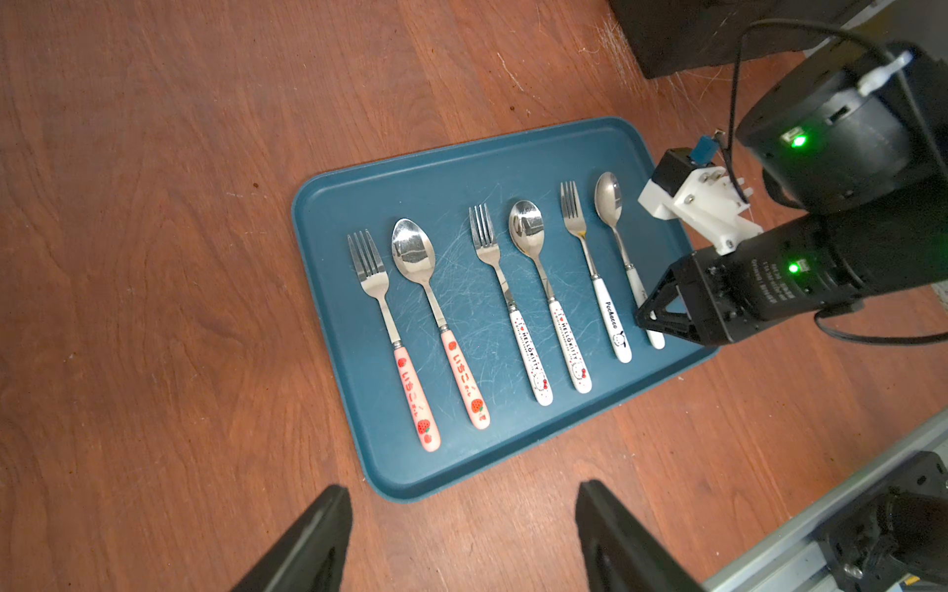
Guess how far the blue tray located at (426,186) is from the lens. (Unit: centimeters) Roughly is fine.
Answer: I'd estimate 32 cm.
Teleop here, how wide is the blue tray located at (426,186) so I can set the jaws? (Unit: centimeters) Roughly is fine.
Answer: Looks like 27 cm.
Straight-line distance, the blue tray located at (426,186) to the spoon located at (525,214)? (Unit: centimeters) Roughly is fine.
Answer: They're about 10 cm apart.
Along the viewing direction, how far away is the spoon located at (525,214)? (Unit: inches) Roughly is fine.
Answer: Roughly 13 in from the viewpoint.
